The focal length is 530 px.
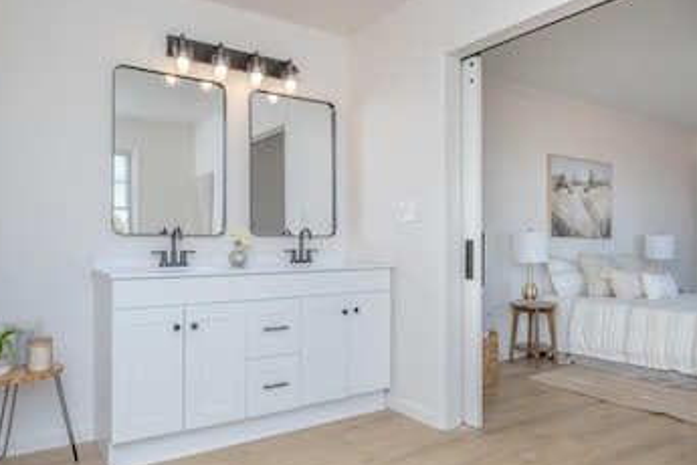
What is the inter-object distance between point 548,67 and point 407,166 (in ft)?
6.53

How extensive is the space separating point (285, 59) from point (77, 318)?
2072mm

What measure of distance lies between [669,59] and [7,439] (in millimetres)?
5205

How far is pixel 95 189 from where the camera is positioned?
3.07 metres

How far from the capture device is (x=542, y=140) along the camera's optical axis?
5158 millimetres

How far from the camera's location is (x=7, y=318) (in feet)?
9.33

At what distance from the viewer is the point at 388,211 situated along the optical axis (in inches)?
139

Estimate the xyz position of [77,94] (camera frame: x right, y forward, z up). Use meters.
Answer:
(-1.48, 3.04, 0.77)

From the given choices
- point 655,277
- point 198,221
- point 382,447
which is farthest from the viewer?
point 655,277

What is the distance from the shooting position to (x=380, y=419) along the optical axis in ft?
10.7

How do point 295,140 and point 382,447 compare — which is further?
point 295,140

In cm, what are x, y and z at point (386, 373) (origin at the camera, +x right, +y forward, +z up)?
(26, 340, -91)

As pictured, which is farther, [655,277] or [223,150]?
[655,277]

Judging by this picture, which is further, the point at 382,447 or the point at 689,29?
the point at 689,29

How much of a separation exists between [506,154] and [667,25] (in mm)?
1716

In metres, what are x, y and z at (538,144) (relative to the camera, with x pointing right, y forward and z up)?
(1.92, 5.12, 0.88)

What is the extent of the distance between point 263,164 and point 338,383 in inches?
58.7

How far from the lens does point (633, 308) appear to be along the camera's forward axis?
420 cm

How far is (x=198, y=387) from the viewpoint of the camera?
278 cm

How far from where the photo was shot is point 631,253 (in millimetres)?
6028

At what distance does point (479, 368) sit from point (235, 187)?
6.28ft

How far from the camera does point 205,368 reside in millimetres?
2797

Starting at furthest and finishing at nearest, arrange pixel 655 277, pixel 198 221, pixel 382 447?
1. pixel 655 277
2. pixel 198 221
3. pixel 382 447
